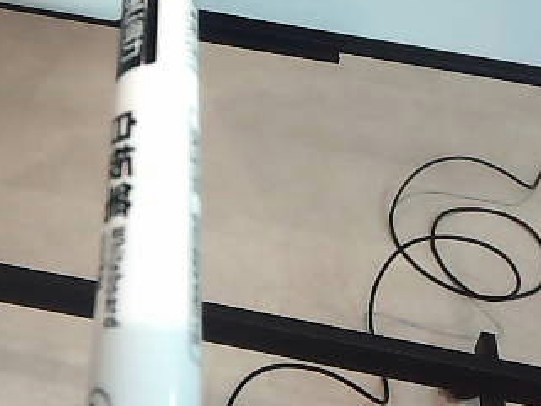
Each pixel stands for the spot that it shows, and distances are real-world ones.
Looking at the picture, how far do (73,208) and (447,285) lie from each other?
689mm

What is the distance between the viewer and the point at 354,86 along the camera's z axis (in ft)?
6.155

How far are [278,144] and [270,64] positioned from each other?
34.0 centimetres

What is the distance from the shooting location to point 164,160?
11.2 centimetres

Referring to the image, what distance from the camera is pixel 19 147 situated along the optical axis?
1539 millimetres

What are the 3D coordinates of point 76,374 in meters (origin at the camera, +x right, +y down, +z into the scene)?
(-0.287, 0.253, 1.145)

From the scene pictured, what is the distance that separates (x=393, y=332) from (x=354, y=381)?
0.127 metres

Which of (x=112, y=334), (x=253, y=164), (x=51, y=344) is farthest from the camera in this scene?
(x=253, y=164)

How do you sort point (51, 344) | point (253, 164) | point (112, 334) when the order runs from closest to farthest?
point (112, 334)
point (51, 344)
point (253, 164)

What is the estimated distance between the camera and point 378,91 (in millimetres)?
1867

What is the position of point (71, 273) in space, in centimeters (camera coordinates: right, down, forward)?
(-33.6, 12.0, 129.2)

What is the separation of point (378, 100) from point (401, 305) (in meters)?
0.660

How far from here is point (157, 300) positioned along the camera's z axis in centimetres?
10.0

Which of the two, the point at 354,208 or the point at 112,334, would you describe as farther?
the point at 354,208

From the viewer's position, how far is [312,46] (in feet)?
1.954

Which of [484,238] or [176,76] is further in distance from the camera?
[484,238]

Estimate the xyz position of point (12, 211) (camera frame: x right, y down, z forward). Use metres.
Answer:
(-0.475, 0.016, 1.391)

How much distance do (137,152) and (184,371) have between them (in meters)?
0.033

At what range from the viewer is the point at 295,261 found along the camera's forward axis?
138.2cm

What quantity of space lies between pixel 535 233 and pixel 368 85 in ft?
1.864

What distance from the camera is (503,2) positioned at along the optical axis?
562mm

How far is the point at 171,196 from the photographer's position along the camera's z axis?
0.109 metres
